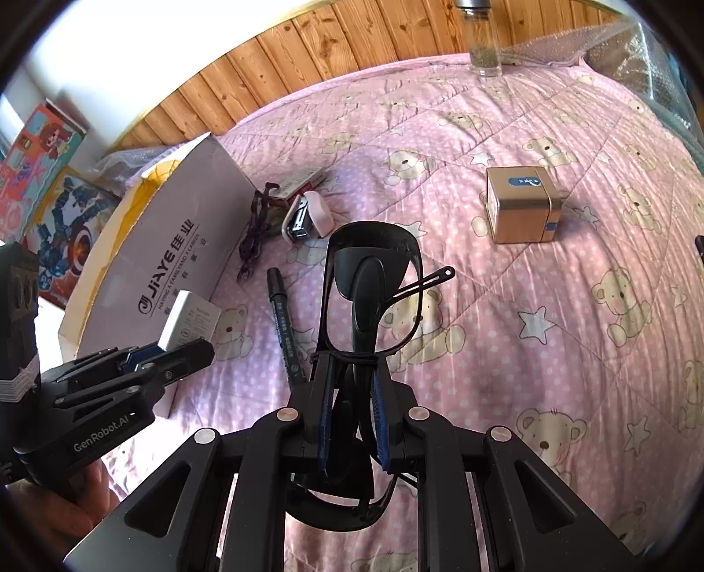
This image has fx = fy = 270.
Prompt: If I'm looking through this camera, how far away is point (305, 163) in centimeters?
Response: 34.4 cm

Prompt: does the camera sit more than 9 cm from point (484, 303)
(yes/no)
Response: yes

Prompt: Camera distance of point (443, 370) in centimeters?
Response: 16.4 cm

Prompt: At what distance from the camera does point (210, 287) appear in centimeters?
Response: 28.0 cm

